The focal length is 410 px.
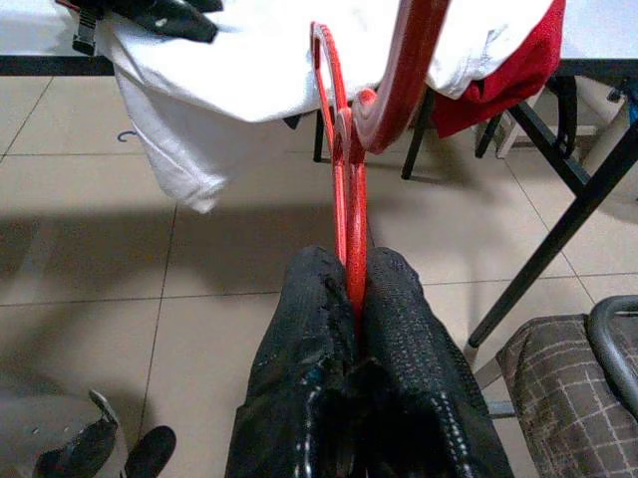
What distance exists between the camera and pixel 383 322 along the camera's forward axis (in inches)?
2.62

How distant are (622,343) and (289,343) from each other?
60.9cm

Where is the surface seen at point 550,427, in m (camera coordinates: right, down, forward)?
(0.269, 0.220, 0.460)

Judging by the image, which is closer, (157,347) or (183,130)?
(183,130)

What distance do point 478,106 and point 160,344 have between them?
0.861 metres

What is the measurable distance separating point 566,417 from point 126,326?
0.900 metres

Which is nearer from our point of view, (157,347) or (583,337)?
(583,337)

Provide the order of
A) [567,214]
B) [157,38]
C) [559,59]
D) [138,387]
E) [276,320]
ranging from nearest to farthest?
[276,320]
[157,38]
[559,59]
[567,214]
[138,387]

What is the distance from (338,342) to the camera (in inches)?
2.47

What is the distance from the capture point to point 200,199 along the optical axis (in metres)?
0.396

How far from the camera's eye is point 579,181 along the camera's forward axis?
24.46 inches

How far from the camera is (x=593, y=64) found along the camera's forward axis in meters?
0.363

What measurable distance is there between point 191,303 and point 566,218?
2.723 feet

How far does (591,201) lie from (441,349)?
26.86 inches

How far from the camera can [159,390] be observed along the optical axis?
877 mm

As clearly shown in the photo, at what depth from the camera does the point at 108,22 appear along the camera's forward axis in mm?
283

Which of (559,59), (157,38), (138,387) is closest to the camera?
(157,38)

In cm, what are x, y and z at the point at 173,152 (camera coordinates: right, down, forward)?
(-12.2, -7.1, 35.0)

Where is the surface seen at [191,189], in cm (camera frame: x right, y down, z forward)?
(-11.6, -4.3, 38.3)

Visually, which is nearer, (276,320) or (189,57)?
(276,320)

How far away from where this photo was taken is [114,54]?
28.6 cm

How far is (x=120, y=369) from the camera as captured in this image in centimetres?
90.3

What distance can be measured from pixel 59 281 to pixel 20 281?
0.309 ft
